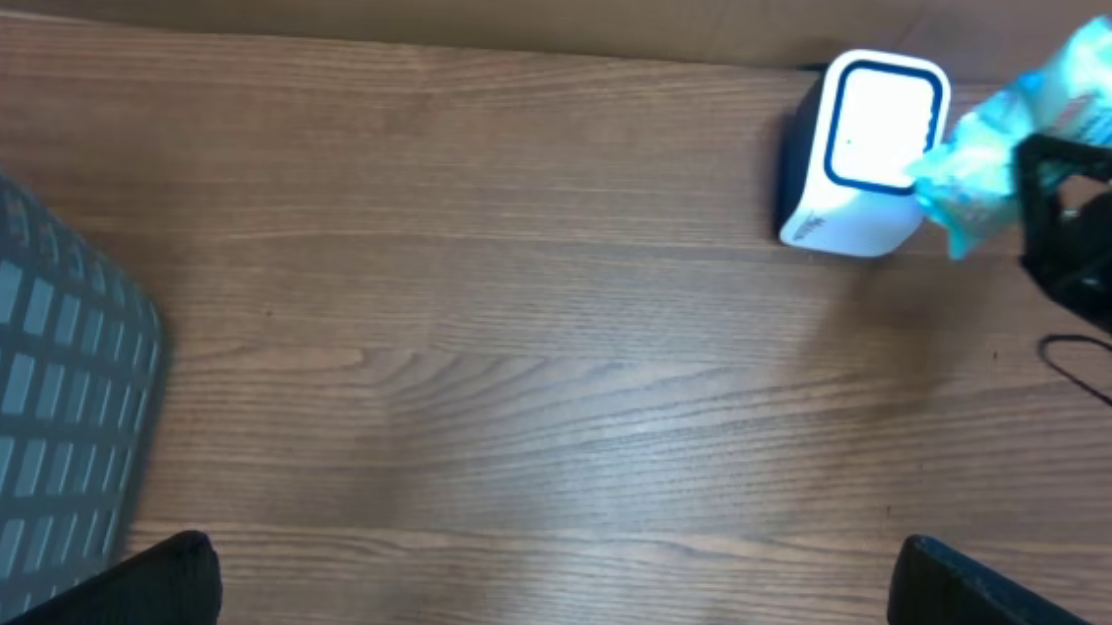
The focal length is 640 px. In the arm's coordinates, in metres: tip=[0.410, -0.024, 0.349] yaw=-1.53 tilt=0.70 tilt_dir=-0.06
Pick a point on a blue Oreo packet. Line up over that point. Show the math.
Blue Oreo packet: pixel (1085, 101)
Spot straight below the gripper: (502, 515)
Gap right in the picture ≈ 0.268 m
Gap up in the picture ≈ 0.195 m
Picture right, in the arm's axes = (cos(yaw), sin(yaw)) = (cos(-1.53), sin(-1.53)) = (0.041, -0.999)
Picture up, in the arm's axes = (-sin(yaw), cos(yaw)) = (0.999, 0.041)
Move = gap right · picture right + gap up · picture up = 0.268 · (0.041, -0.999) + 0.195 · (0.999, 0.041) = (0.206, -0.260) m
Target = tip + move = (0.410, -0.024) + (0.206, -0.260) = (0.616, -0.284) m
Distance to move = √(0.206² + (-0.260)²) = 0.332 m
Lined up before moving (within 0.02 m)? 0.332 ≥ 0.02, so no
